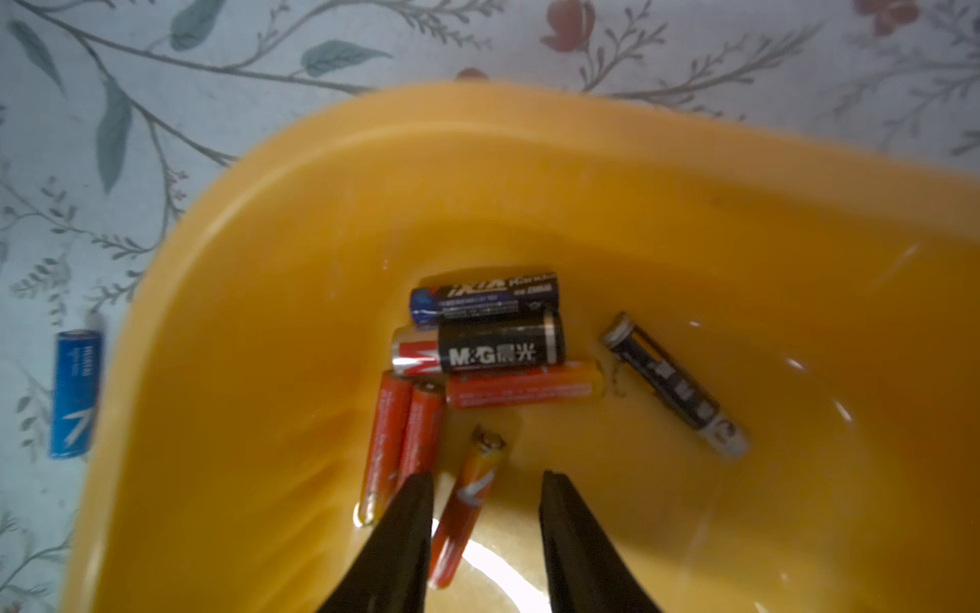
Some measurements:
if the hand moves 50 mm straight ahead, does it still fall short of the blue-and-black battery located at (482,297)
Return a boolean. false
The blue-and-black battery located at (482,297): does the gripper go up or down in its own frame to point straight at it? up
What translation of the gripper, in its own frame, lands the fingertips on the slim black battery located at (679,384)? right: 2.0 in; up: 1.2 in; forward: 0.3 in
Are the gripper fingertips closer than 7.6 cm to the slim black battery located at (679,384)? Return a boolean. true
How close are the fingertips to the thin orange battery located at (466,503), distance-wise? about 0.4 in
